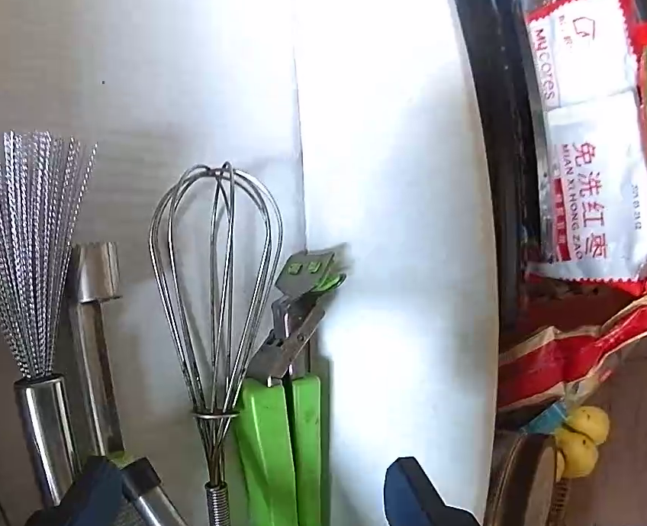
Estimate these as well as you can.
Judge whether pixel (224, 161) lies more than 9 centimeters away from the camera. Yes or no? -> yes
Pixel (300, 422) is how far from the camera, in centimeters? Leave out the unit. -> 20.3
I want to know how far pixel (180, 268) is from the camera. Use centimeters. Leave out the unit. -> 19.3
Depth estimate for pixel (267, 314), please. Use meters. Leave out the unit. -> 0.220
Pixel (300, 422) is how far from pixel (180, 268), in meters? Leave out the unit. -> 0.087
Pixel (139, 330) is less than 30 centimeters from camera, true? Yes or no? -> yes
